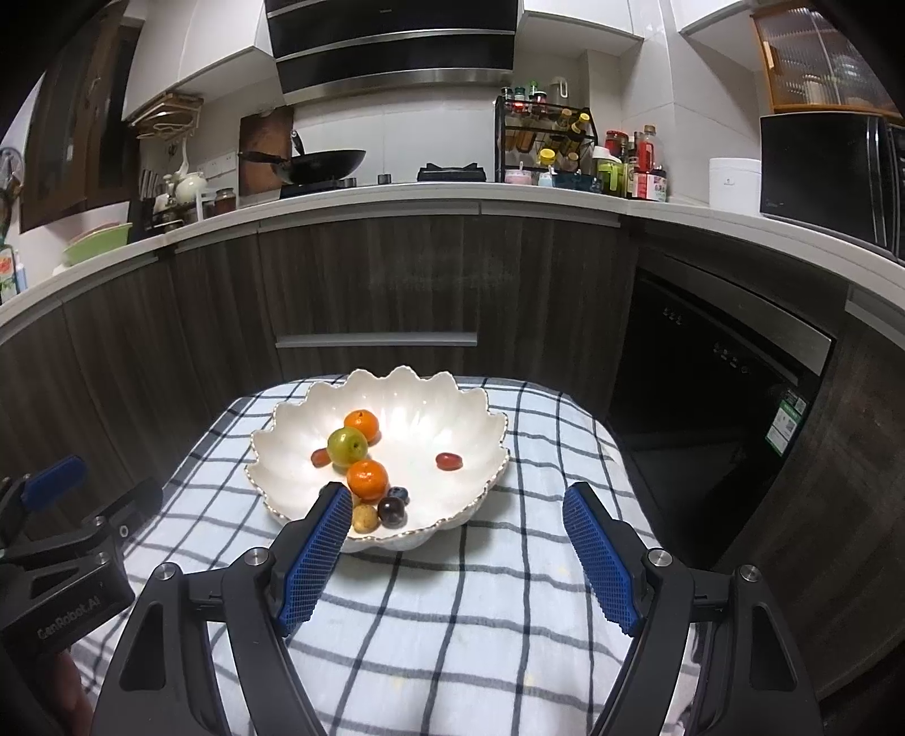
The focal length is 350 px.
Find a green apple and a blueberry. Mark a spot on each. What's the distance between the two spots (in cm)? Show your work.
Green apple: pixel (347, 445), depth ≈ 36.9 cm
Blueberry: pixel (400, 493), depth ≈ 34.1 cm
Difference across the image ≈ 7.7 cm
Depth difference = 36.9 - 34.1 = 2.8 cm
Straight-line distance = √(difference across the image² + depth difference²) = √(7.7² + 2.8²) = 8.2 cm
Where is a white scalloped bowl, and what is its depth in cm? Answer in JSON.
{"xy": [453, 419], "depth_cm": 43.7}
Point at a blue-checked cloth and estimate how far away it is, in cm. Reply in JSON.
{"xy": [453, 595], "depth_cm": 26.1}
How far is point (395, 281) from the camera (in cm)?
83.2
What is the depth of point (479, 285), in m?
0.84
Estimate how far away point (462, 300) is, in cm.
85.7
